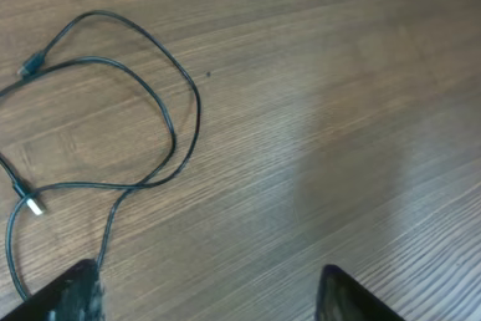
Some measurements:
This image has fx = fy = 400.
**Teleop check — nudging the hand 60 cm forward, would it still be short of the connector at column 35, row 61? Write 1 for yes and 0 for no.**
0

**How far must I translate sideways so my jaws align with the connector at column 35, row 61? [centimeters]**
It's 15.0 cm to the left.

